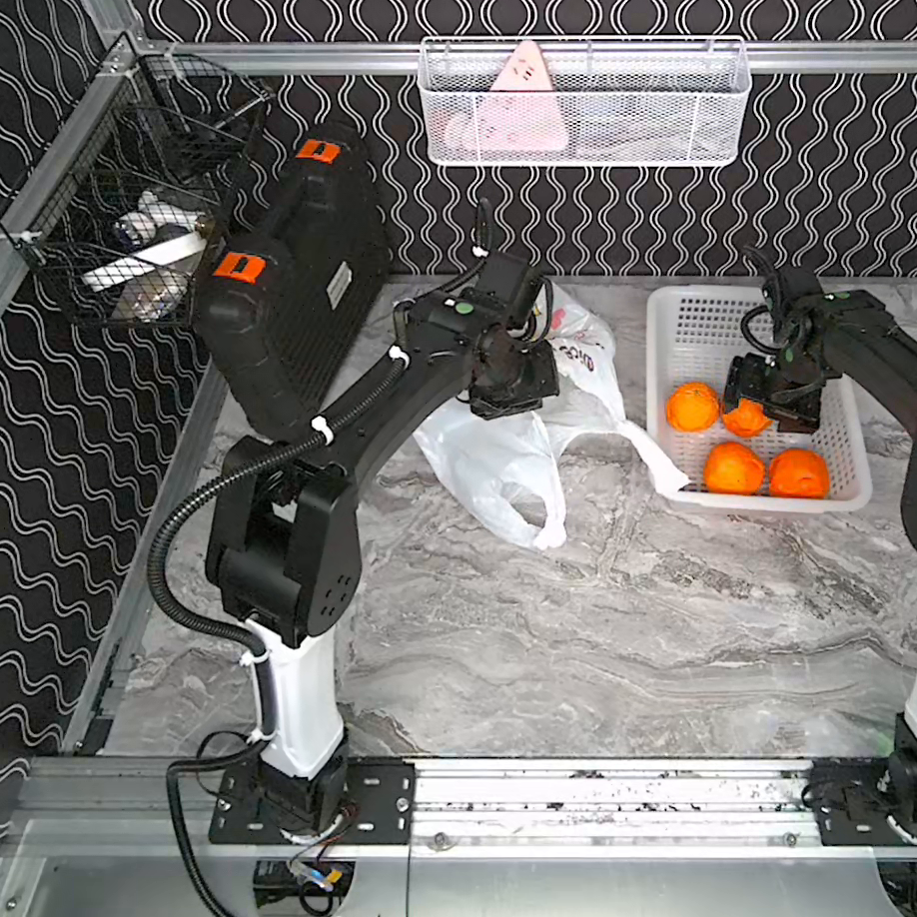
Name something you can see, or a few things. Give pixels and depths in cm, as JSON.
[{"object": "black tool case", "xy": [283, 312], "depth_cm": 89.8}, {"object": "aluminium base rail", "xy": [458, 806], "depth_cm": 77.1}, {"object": "white rolls in wire basket", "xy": [161, 242], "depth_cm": 76.4}, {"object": "pink triangle item", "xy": [521, 112], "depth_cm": 88.0}]
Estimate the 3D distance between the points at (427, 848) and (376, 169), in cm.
86.7
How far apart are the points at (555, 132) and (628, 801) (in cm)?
74.7
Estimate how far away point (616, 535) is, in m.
0.951
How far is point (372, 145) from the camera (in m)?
1.070
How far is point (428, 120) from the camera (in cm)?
90.8
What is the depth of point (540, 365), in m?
0.817
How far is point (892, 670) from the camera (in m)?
0.851
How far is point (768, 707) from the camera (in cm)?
82.7
